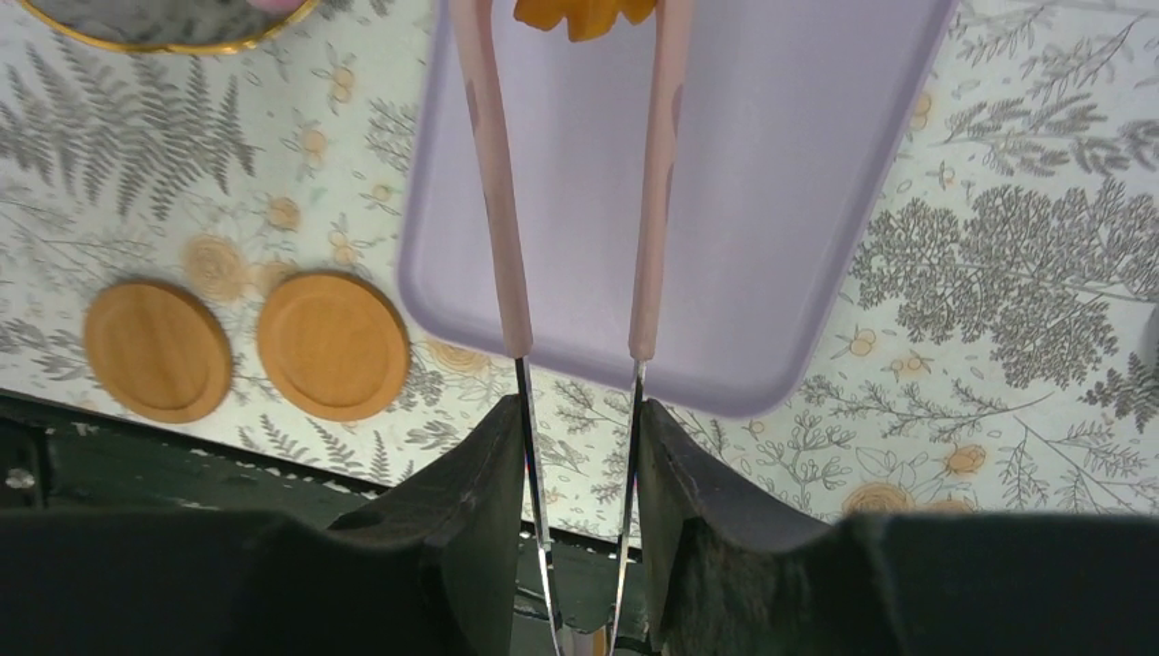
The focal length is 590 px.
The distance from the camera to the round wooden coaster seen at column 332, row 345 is thirty-three centimetres.
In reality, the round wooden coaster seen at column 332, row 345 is nine centimetres wide.
